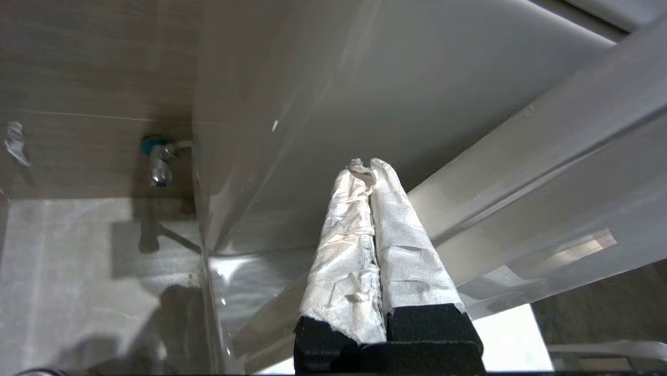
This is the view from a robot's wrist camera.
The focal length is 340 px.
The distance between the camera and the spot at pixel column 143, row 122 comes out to 48.2 cm.
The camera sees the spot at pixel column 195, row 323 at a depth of 62.4 cm.
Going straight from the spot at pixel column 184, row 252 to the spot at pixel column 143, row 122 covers 29.1 cm.
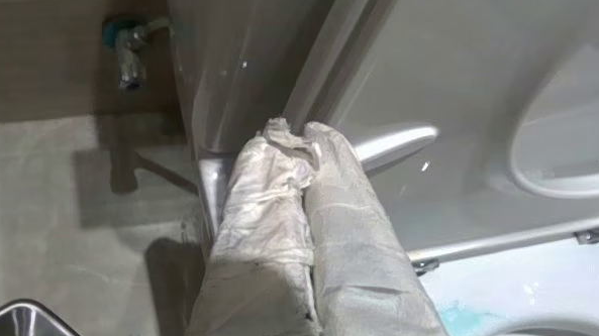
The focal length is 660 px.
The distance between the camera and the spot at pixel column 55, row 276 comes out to 78.3 cm.
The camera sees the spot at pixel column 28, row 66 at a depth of 72.3 cm.
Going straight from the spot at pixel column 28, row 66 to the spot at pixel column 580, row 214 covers 58.5 cm.
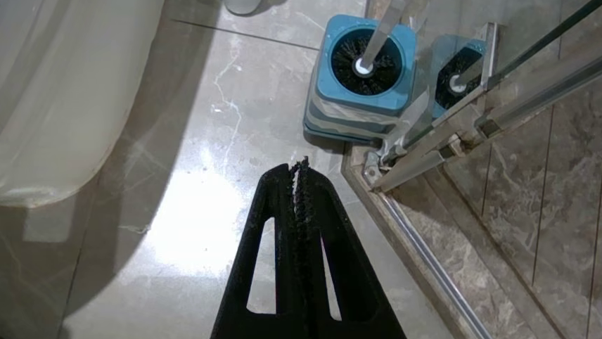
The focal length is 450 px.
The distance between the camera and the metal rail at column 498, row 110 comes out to 30.6 cm.
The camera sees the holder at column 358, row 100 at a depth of 47.0 cm.
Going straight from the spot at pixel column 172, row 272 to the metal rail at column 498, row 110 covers 40.9 cm.
